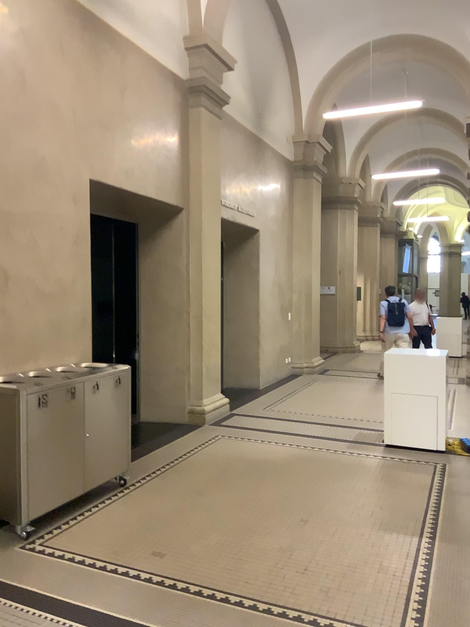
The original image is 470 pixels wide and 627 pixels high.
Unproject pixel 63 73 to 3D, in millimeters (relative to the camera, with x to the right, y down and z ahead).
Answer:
(-1479, -2022, 4516)

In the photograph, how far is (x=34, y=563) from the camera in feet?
10.3

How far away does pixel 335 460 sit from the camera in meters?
4.98

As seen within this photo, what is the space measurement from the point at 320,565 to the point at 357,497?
1117mm

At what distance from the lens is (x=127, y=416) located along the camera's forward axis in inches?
174

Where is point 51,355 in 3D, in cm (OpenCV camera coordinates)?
(-153, 41, 437)

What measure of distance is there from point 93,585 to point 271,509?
4.74 feet

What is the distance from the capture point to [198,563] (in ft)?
10.2

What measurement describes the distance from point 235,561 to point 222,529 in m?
0.43

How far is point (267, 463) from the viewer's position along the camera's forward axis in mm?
4918

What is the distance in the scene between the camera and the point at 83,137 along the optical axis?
4.72 meters

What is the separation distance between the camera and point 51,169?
4.35m

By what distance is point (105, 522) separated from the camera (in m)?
3.66

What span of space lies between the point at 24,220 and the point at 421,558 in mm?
3660

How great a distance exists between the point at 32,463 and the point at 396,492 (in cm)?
277

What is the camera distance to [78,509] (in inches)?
152

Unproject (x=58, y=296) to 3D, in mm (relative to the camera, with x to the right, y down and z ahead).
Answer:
(-1500, -88, 4453)
